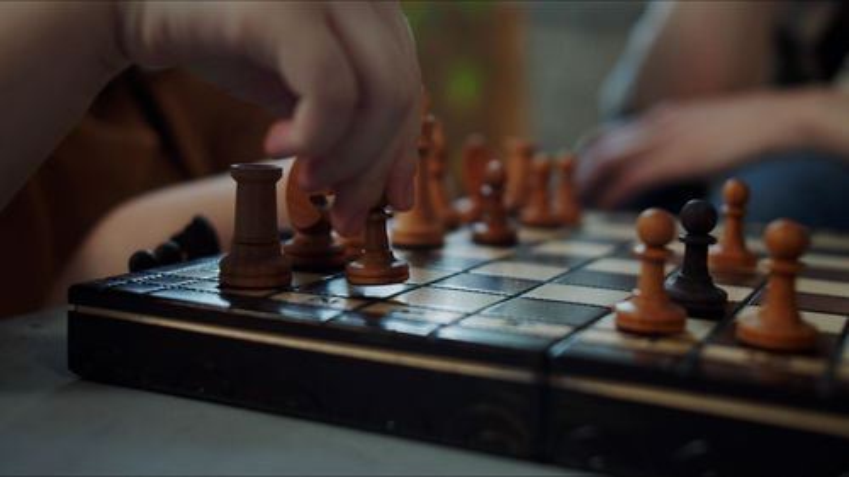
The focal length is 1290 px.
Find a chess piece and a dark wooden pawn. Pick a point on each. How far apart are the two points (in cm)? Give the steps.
Chess piece: pixel (780, 296), depth ≈ 46.8 cm
Dark wooden pawn: pixel (697, 263), depth ≈ 52.1 cm
Gap across the image ≈ 2.2 cm
Depth gap = 52.1 − 46.8 = 5.3 cm
Distance = √(gap across the image² + depth gap²) = √(2.2² + 5.3²) = 5.7 cm
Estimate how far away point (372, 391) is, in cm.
46.6
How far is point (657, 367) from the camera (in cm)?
43.2
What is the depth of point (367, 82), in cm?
47.7
